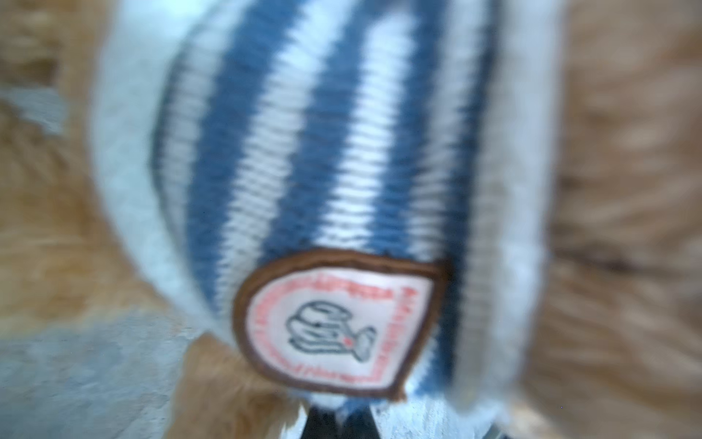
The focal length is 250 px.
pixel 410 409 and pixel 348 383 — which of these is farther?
pixel 410 409

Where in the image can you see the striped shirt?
(323,132)

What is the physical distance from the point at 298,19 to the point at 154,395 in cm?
19.1

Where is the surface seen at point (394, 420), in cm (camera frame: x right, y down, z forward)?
(5.8, 18.0, 25.3)

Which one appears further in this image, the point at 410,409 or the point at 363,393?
the point at 410,409

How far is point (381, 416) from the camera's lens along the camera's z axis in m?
0.244

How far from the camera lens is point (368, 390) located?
60 mm

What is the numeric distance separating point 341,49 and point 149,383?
190 millimetres

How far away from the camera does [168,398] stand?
0.149m

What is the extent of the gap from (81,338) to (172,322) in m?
0.042

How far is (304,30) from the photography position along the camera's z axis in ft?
0.150

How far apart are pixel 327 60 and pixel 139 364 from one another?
0.608ft

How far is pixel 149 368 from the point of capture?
0.148 metres

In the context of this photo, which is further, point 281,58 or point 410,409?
point 410,409

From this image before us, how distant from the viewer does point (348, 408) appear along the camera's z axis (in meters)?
0.062

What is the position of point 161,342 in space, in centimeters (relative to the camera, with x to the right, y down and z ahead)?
(-11.3, 6.5, 15.7)

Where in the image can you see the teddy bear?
[626,152]

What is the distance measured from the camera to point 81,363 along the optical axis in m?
0.131

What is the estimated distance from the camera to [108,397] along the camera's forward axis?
0.133 metres
